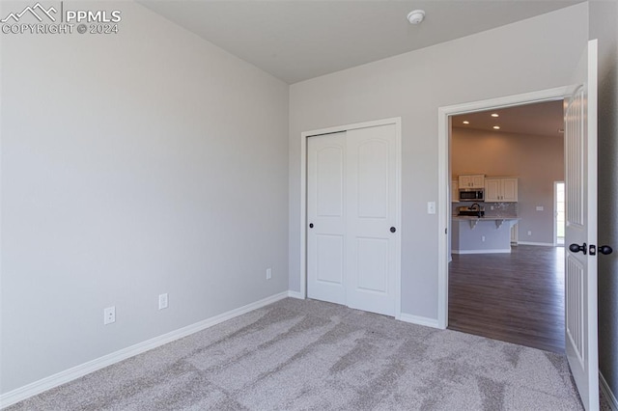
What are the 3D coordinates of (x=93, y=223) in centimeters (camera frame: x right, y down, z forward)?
(-155, 13, 228)

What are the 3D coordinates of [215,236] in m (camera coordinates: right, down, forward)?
(-0.94, 0.32, 3.18)

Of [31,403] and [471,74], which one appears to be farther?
[471,74]

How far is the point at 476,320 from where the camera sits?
3.27 meters

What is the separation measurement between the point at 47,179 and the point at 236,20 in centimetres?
190

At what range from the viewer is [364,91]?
357 cm

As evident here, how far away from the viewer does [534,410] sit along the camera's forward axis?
183 cm

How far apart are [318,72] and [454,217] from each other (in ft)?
19.3

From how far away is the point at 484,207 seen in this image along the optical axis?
9.62 metres

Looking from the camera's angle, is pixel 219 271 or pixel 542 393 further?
pixel 219 271

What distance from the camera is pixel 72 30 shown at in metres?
2.17

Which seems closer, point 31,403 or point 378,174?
point 31,403

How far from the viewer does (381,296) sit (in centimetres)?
348

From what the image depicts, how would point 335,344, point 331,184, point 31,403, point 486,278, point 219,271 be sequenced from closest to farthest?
point 31,403, point 335,344, point 219,271, point 331,184, point 486,278

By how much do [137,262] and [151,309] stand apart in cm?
42

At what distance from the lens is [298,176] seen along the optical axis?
13.4 feet

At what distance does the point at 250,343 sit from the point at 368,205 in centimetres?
188

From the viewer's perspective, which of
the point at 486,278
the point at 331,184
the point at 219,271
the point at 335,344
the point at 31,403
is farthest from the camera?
the point at 486,278

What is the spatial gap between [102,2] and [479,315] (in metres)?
4.44

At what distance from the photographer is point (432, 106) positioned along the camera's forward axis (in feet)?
10.3

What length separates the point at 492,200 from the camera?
9.45m

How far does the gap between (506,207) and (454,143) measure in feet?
8.29

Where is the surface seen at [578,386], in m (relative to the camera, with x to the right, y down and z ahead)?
(1.66, 1.11, 1.94)
